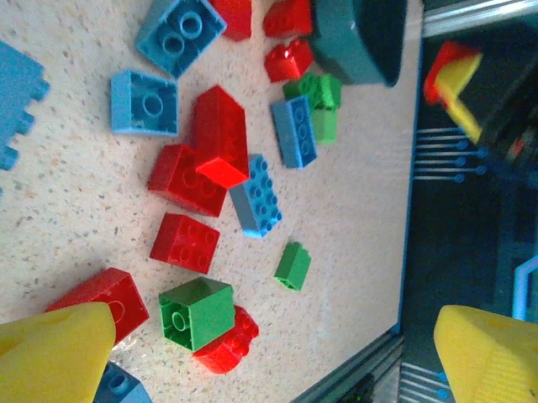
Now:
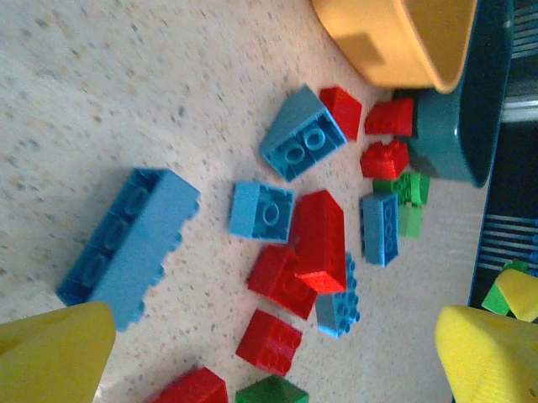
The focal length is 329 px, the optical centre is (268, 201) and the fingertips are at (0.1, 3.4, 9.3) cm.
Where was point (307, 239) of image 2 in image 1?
[203, 134]
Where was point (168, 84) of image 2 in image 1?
out of view
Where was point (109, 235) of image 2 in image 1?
out of view
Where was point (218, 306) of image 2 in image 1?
[118, 210]
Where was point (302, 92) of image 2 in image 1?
out of view
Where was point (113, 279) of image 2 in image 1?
out of view
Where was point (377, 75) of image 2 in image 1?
out of view
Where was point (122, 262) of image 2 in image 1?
out of view
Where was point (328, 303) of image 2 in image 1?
[243, 203]
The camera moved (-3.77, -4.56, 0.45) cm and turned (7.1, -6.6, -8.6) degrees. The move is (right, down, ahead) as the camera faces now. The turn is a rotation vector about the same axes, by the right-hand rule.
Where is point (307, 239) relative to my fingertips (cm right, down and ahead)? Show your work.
Same point in image 1: (203, 134)
Lens distortion: small
Without the rotation = (203, 134) rotated by (-7.1, 6.6, 8.6) degrees = (250, 170)
Disparity in y = 170 - 239 = -69 px
Pixels from centre = 170 - 201 = -31 px
Depth = (focal length * move down - pixels from centre * move ahead) / disparity = (329 * (-4.56) - (-31) * 0.45) / (-69) = (-1500.24 - (-13.95)) / (-69) = -1486.29 / (-69) = 21.5 cm
Right of the camera = (x - centre x) * depth / focal length = (307 - 268) * 21.5 / 329 = 2.5 cm
Down from the camera = (y - centre y) * depth / focal length = (239 - 201) * 21.5 / 329 = 2.5 cm
Offset = (right, down, depth) - fingertips = (2.5, 2.5, 21.5) - (0.1, 3.4, 9.3) = (2.4, -0.9, 12.2) cm
Is that point where the fingertips would close? no
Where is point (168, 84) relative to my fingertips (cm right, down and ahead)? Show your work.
Same point in image 1: out of view, so can't triangulate
Depth ~ 16.1 cm
Right of the camera = (x - centre x) * depth / focal length = (168 - 268) * 16.1 / 329 = -4.9 cm
Down from the camera = (y - centre y) * depth / focal length = (84 - 201) * 16.1 / 329 = -5.7 cm
Offset = (right, down, depth) - fingertips = (-4.9, -5.7, 16.1) - (0.1, 3.4, 9.3) = (-5.0, -9.1, 6.8) cm
Is that point where the fingertips would close? no
